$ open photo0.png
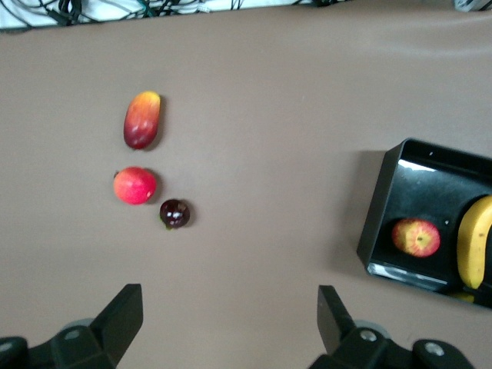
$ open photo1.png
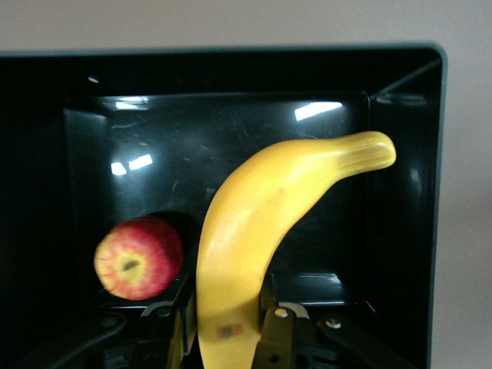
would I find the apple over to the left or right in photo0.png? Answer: right
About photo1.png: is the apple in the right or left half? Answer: left
